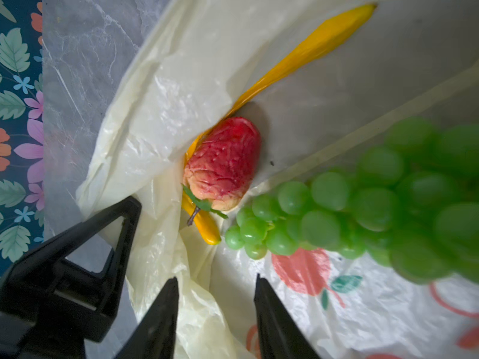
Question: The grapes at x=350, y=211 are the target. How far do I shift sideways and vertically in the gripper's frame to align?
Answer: The gripper should go 65 millimeters right and 31 millimeters up.

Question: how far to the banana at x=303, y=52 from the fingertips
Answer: 139 millimeters in a straight line.

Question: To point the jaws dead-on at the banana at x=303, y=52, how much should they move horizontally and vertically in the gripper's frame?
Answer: Shift 57 millimeters right and 96 millimeters up.

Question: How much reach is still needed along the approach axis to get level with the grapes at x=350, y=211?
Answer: The grapes at x=350, y=211: 16 millimeters.

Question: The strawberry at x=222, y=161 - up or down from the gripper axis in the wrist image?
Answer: Direction: up.

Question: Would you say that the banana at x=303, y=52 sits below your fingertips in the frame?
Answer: No.

